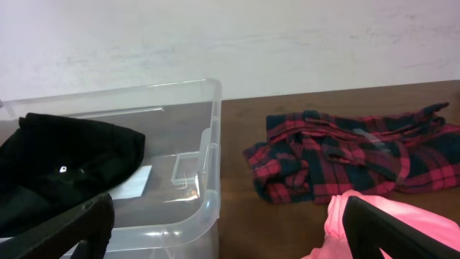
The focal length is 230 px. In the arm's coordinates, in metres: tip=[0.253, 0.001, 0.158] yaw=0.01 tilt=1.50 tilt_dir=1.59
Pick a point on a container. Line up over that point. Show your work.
Container: pixel (208, 144)
Going straight down, the gripper lands: below the picture
Error right in the picture ≈ -0.025 m
Error up in the picture ≈ 0.121 m
Picture right, in the arm's axes = (cos(yaw), sin(yaw)) = (cos(0.01), sin(0.01)) = (1.000, 0.010)
Picture up, in the arm's axes = (-sin(yaw), cos(yaw)) = (-0.010, 1.000)
Move = error right × picture right + error up × picture up = -0.025 × (1.000, 0.010) + 0.121 × (-0.010, 1.000) = (-0.026, 0.121) m
Target = tip + move = (0.253, 0.001) + (-0.026, 0.121) = (0.227, 0.122) m
Length of the move = √((-0.026)² + 0.121²) = 0.124 m
Lined up before the move (within 0.02 m)? 0.124 ≥ 0.02, so no
